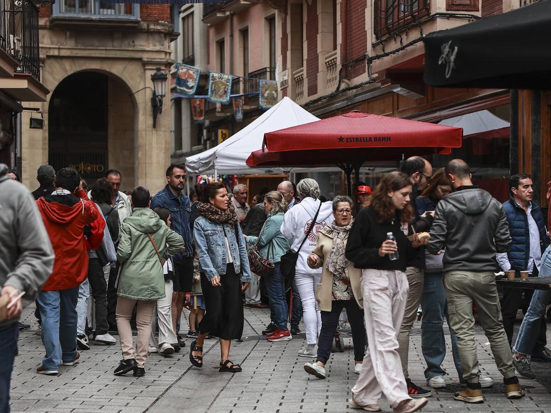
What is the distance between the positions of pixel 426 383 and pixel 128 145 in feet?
73.7

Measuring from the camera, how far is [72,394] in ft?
24.8

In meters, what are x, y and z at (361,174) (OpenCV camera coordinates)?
(2.16, -0.79, 22.06)

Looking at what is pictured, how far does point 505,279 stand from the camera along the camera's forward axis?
7.37 meters

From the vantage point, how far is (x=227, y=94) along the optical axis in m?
30.8

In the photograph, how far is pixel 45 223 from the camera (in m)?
8.57

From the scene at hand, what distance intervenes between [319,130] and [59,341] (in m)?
3.85

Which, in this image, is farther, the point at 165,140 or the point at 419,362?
the point at 165,140

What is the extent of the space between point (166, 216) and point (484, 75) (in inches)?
208

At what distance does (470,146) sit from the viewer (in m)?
16.8

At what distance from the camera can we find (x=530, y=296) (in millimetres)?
10929

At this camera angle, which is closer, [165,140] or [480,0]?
[480,0]

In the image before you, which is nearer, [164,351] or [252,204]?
[164,351]

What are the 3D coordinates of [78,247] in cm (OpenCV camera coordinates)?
(-195, 40, 877)

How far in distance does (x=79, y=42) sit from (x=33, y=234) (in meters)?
22.5

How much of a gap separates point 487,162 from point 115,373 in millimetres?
9922

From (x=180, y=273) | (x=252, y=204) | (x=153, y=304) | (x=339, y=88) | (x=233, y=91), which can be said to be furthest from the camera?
(x=233, y=91)

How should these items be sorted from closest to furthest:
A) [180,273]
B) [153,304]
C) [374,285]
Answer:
[374,285] < [153,304] < [180,273]

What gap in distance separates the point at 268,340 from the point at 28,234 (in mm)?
6838

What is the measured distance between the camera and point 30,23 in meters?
16.7

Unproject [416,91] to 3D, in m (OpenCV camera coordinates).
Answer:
(2.97, -2.41, 18.46)

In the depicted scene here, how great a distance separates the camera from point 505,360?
6.99 metres

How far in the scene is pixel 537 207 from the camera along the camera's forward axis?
31.8 ft
